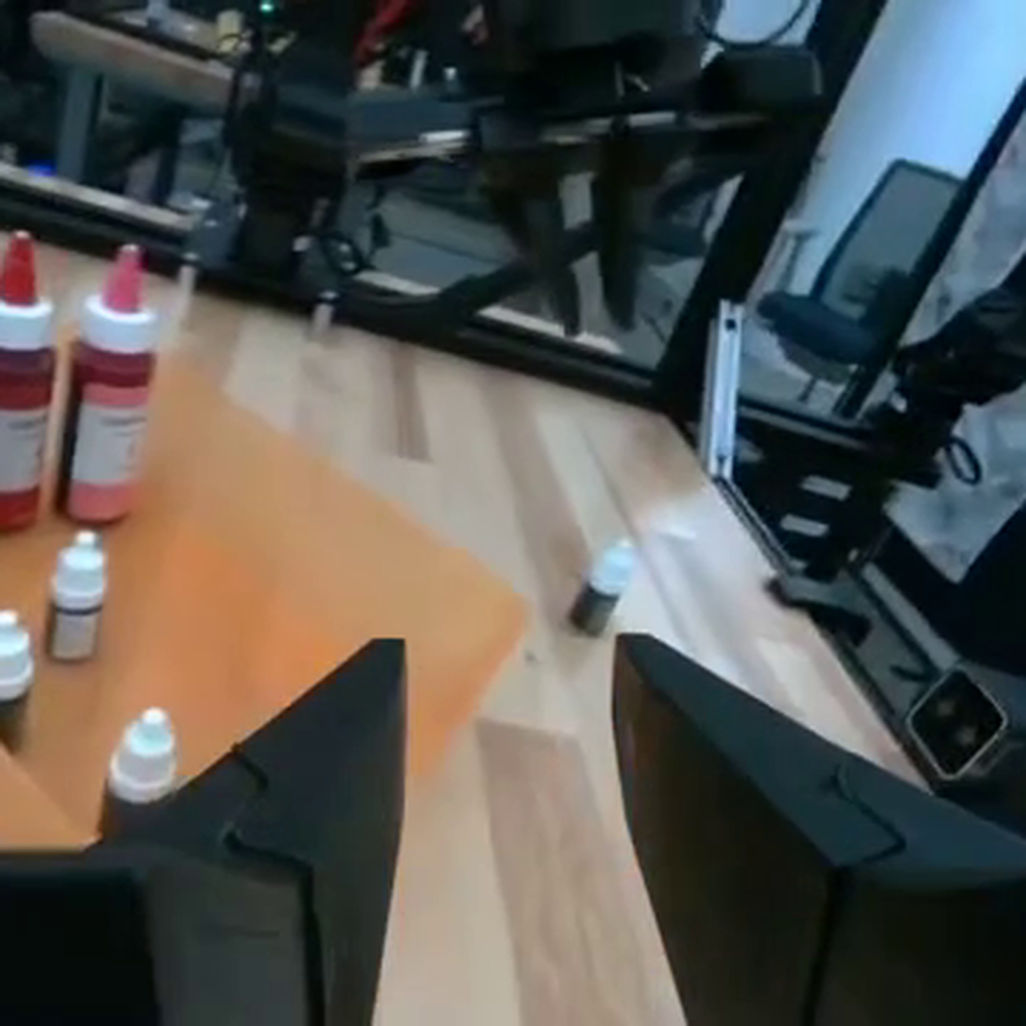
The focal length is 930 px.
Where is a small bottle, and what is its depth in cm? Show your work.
Location: (75, 608)
Edge pixels: (70, 658), (84, 531)
Apparent span = √((84 - 70)² + (658 - 531)²) = 128 px
True span ≈ 4.8 cm
Distance = focal length × true span / apparent span = 930 × 4.8 / 128 = 34.9 cm
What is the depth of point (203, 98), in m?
2.01
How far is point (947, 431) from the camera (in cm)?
87.8
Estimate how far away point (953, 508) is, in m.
2.78
